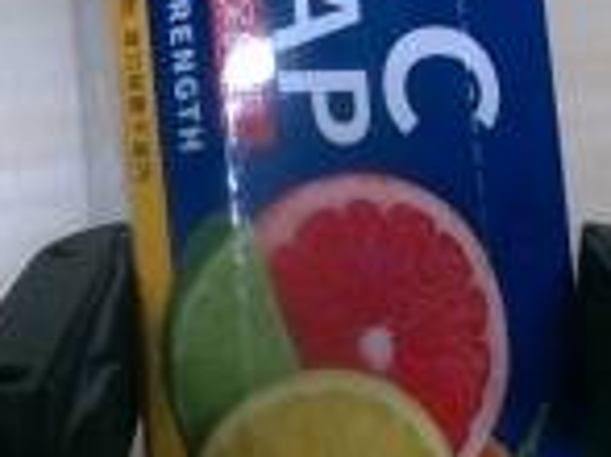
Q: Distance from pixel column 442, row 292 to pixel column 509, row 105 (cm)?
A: 2.1
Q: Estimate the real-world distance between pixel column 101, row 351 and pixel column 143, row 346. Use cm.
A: 0.9
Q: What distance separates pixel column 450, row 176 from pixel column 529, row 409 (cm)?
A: 2.4
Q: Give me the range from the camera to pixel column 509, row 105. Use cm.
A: 9.2
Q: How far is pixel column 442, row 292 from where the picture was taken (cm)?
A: 8.7
